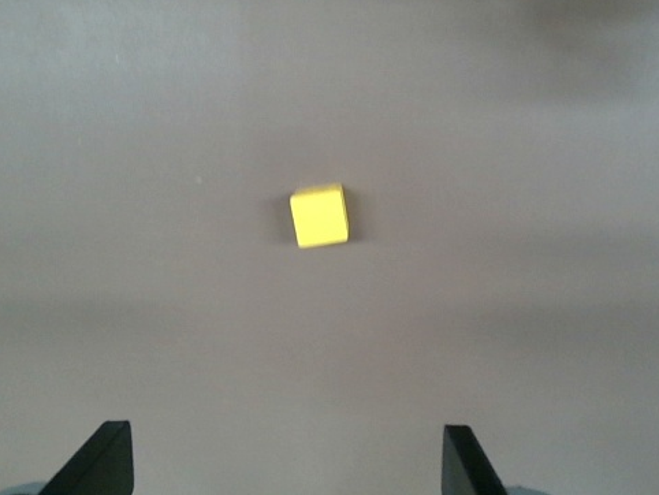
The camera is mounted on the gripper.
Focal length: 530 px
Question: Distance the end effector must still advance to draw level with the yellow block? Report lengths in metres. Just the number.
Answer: 0.358

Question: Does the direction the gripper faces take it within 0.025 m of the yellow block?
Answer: no

